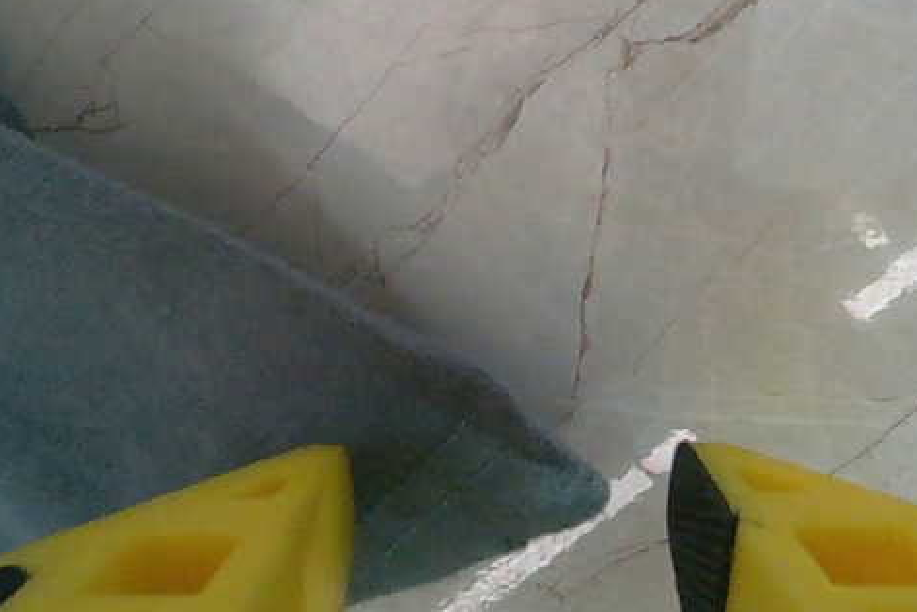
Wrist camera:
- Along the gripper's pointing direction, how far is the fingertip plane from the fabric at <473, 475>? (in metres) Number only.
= 0.007
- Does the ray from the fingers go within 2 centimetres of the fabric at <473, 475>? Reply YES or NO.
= YES
